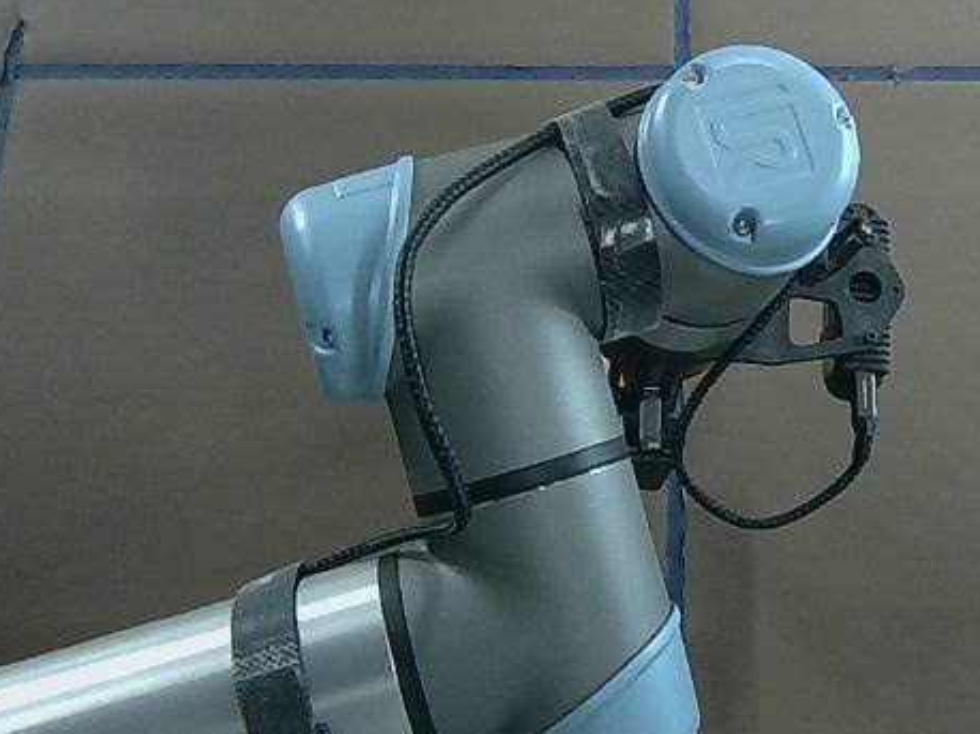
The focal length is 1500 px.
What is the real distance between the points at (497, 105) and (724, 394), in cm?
22.3
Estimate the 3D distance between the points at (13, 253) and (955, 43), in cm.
56.2
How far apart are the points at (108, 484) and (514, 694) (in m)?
0.421
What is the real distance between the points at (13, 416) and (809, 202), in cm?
54.0
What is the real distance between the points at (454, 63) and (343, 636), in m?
0.486
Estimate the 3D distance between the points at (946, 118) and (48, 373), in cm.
53.1
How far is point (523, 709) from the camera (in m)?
0.480
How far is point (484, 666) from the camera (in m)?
0.477
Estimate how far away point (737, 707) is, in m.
0.764
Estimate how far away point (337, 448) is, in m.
0.815
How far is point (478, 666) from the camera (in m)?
0.477
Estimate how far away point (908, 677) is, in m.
0.775
